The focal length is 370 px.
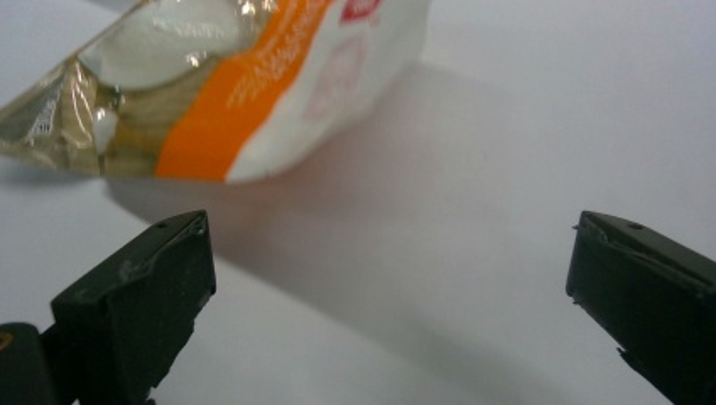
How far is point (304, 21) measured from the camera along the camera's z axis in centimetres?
18.6

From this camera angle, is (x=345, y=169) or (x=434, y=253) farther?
(x=345, y=169)

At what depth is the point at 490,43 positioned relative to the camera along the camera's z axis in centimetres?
23.4

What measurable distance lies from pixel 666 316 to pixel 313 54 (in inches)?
5.62

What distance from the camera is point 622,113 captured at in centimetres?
20.2

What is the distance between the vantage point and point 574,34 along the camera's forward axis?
0.238 metres

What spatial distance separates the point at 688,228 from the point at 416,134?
0.132 metres

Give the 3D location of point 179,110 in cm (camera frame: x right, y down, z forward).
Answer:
(-7.1, -3.8, 14.7)

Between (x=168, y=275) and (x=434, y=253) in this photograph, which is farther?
(x=434, y=253)

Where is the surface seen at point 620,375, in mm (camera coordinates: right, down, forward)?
(98, 64, 135)

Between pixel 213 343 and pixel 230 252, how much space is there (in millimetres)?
38

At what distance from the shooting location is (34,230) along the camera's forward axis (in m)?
0.165

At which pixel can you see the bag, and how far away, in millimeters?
(220, 86), 151 millimeters

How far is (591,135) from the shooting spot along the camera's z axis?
193 mm

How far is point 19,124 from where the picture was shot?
0.169m

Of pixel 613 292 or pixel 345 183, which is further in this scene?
pixel 345 183

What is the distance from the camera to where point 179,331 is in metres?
0.075

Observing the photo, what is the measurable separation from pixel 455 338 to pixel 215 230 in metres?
0.112
